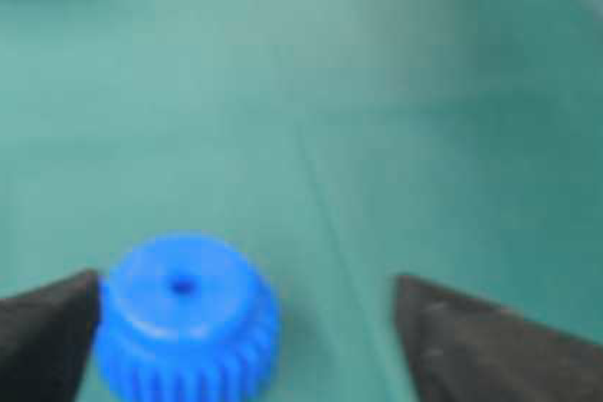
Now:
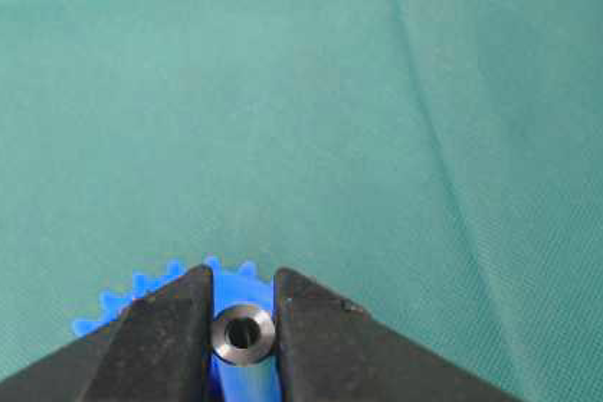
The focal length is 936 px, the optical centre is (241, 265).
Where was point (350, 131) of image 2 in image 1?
[274, 203]
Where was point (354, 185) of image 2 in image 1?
[275, 228]
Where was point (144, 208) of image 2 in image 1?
[150, 238]
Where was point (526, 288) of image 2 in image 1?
[374, 279]
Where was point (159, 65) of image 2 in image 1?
[160, 169]
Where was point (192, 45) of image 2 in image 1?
[180, 160]
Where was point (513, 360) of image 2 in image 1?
[365, 312]
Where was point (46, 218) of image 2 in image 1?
[91, 242]
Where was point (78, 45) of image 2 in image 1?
[112, 159]
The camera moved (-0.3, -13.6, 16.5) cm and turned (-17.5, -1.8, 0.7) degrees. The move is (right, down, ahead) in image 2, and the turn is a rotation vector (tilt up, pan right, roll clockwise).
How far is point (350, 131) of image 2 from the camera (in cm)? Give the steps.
In image 1: (274, 203)
Lens distortion: small
With the camera's turn undone = (274, 203) rotated by (17.5, 1.8, -0.7) degrees = (304, -101)
Parallax in y = -101 - 131 = -232 px
Pixels from centre = -101 - 265 = -366 px
Depth = (focal length * move down - pixels from centre * move ahead) / parallax = (936 * (-13.6) - (-366) * 16.5) / (-232) = (-12729.6 - (-6039)) / (-232) = -6690.6 / (-232) = 28.8 cm
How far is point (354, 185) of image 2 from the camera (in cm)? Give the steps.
In image 1: (275, 228)
Lens distortion: small
With the camera's turn undone = (275, 228) rotated by (17.5, 1.8, -0.7) degrees = (305, -72)
Parallax in y = -72 - 185 = -257 px
Pixels from centre = -72 - 265 = -337 px
Depth = (focal length * move down - pixels from centre * move ahead) / parallax = (936 * (-13.6) - (-337) * 16.5) / (-257) = (-12729.6 - (-5560.5)) / (-257) = -7169.1 / (-257) = 27.9 cm
